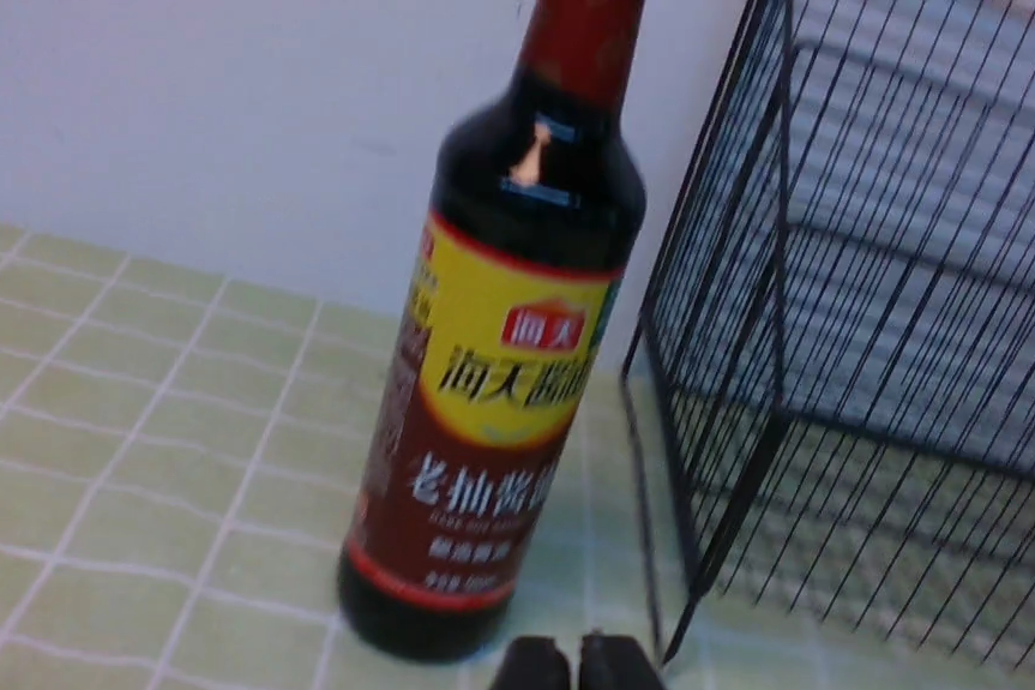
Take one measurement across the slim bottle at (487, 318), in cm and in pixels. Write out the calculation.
Physical size ≈ 5.8 cm
Endpoints: (408, 299), (599, 346)
Apparent size = √((599 − 408)² + (346 − 299)²) = 197 px
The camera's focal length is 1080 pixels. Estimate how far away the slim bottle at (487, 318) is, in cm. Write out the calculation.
Distance = focal length × physical size / apparent size = 1080 × 5.8 / 197 = 31.8 cm
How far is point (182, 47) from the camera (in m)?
0.50
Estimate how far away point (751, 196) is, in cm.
48.7
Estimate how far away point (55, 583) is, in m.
0.35
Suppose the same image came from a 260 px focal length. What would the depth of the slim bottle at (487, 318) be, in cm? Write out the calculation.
Distance = focal length × physical size / apparent size = 260 × 5.8 / 197 = 7.7 cm
